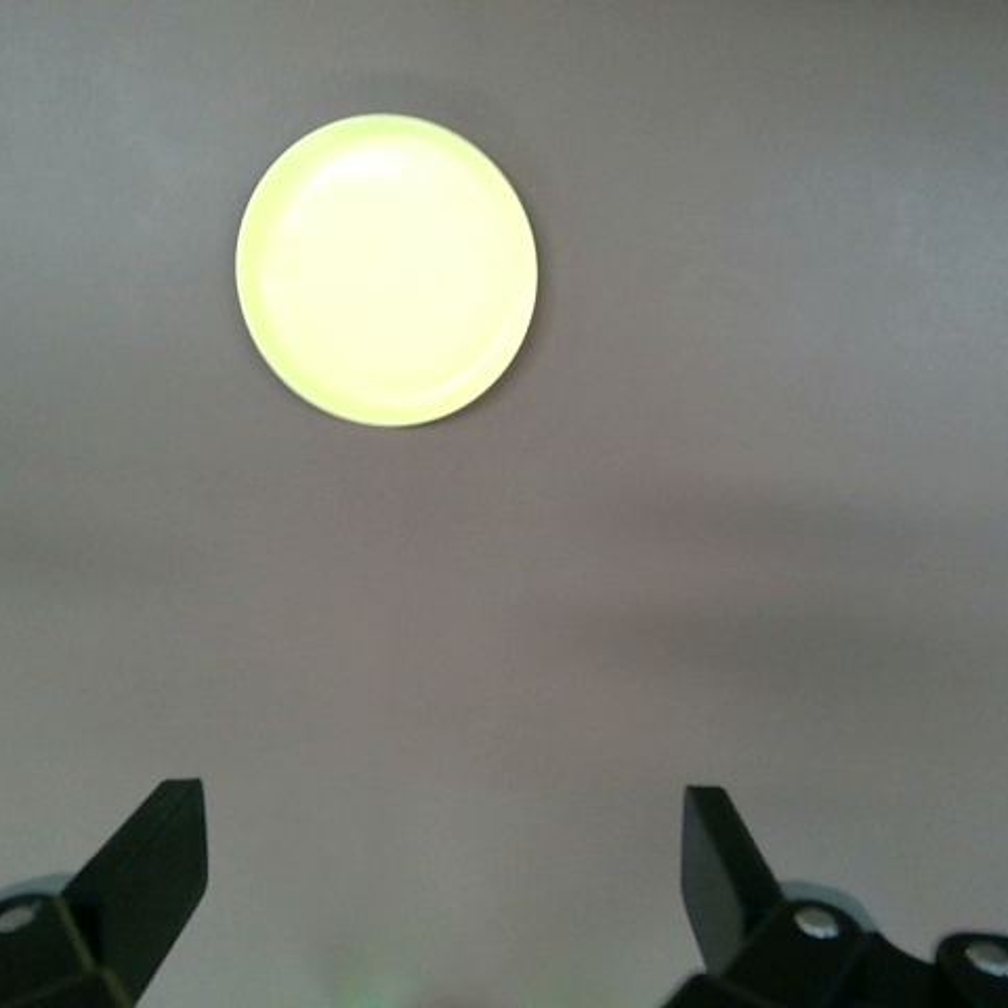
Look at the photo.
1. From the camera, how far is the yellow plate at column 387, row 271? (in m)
Approx. 0.512m
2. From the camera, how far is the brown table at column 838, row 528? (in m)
Approx. 0.558m
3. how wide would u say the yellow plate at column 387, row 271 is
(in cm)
Approx. 18.8cm
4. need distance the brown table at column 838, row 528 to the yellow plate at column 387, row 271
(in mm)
Approx. 348mm
